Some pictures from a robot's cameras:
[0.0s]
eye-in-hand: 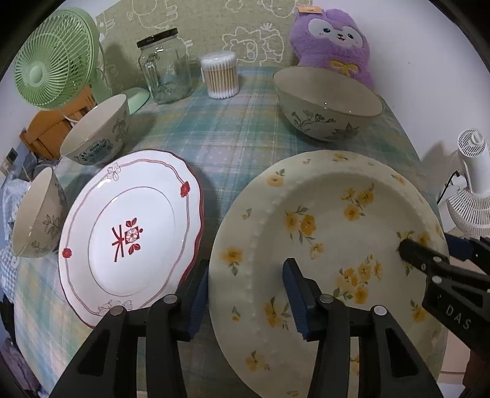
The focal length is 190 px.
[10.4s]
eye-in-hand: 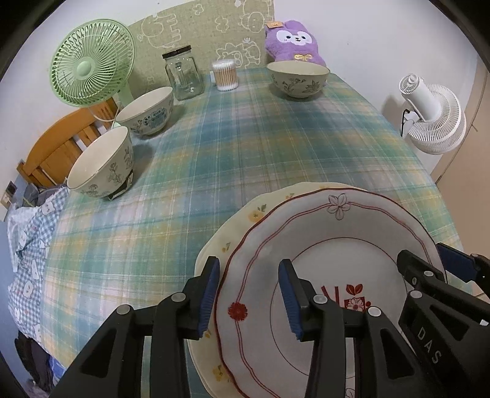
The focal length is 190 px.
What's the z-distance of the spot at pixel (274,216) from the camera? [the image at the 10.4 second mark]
Close to 5.1in.

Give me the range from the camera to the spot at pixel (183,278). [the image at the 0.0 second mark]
Depth: 4.3in.

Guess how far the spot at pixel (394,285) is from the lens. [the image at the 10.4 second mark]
Roughly 4.1in.

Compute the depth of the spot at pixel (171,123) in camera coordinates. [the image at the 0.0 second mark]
The camera is 9.6in from the spot at pixel (171,123).

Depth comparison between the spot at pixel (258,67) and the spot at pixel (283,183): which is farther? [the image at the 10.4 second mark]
It's the spot at pixel (258,67).

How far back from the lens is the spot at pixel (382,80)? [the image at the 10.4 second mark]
I'd estimate 16.3in.

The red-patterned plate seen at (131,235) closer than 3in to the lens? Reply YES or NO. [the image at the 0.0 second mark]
NO

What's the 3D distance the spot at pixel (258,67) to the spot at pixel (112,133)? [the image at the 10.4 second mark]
Somewhere around 17.4in.

